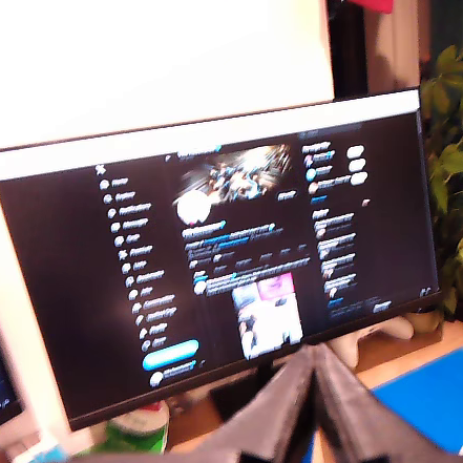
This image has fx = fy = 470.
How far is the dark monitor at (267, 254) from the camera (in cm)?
62.6
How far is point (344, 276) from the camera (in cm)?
68.2
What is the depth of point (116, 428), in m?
0.672
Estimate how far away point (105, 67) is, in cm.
57.5
